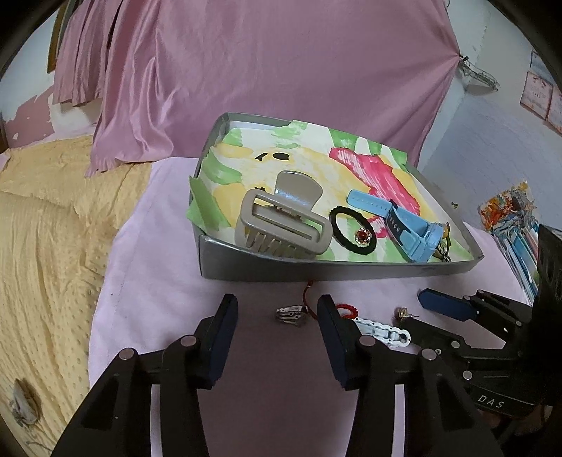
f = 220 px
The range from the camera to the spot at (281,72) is 64.6 centimeters.
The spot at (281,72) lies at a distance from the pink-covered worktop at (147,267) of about 87.1 centimeters.
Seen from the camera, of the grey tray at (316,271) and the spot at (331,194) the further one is the spot at (331,194).
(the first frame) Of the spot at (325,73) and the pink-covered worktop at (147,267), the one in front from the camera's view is the pink-covered worktop at (147,267).
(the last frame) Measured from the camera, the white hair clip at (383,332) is 13.0 centimeters away.
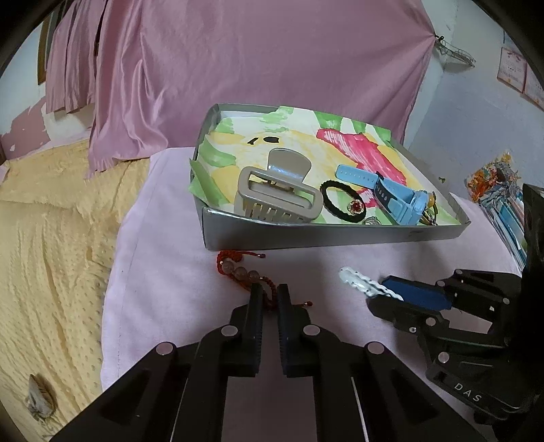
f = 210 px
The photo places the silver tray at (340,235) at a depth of 14.3 centimeters.
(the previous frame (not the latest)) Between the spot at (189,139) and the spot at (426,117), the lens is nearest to the spot at (189,139).
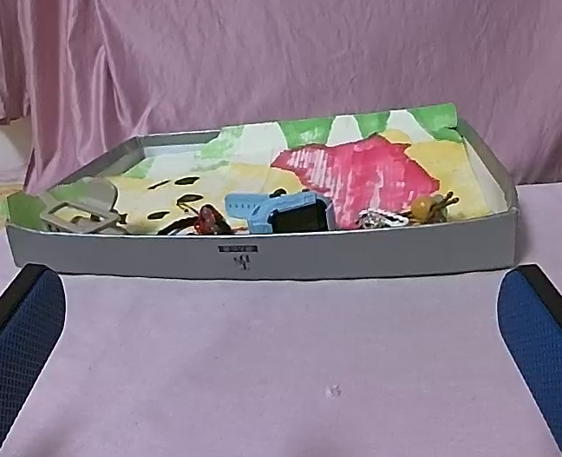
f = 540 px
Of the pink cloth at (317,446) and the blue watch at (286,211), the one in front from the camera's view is the pink cloth.
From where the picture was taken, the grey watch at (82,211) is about 38.0 centimeters away.
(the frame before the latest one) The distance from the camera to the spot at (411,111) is 84.9 centimeters.
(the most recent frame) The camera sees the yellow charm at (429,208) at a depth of 34.1 centimeters.
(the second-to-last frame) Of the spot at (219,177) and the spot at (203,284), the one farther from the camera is the spot at (219,177).
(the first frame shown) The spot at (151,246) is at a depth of 13.3 centimeters.
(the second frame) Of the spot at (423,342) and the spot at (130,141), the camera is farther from the spot at (130,141).
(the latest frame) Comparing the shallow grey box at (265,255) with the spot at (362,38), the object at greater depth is the spot at (362,38).
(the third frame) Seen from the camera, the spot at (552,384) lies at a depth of 8.6 centimeters.
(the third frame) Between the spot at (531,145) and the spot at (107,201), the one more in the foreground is the spot at (107,201).
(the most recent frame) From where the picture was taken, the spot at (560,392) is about 8.3 centimeters away.
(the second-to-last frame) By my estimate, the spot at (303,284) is 13.6 centimeters from the camera.
